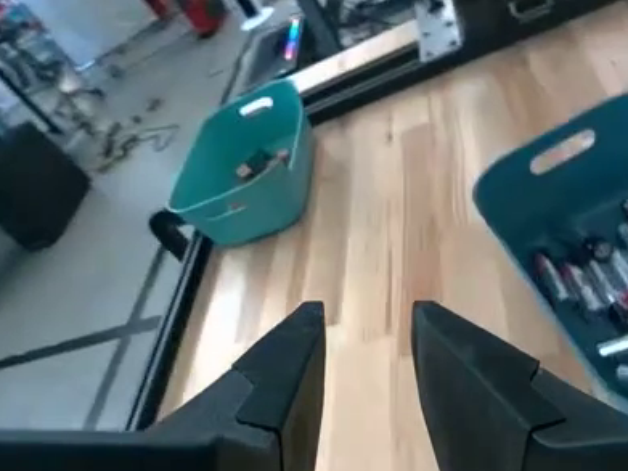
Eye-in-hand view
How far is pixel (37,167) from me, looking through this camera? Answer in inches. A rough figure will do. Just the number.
133
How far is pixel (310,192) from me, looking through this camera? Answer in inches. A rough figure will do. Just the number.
23
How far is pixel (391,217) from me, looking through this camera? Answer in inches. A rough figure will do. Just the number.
19
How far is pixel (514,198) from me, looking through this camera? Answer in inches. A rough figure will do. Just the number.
14
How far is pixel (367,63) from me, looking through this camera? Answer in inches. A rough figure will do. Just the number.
28
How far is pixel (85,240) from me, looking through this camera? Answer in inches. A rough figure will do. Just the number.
125
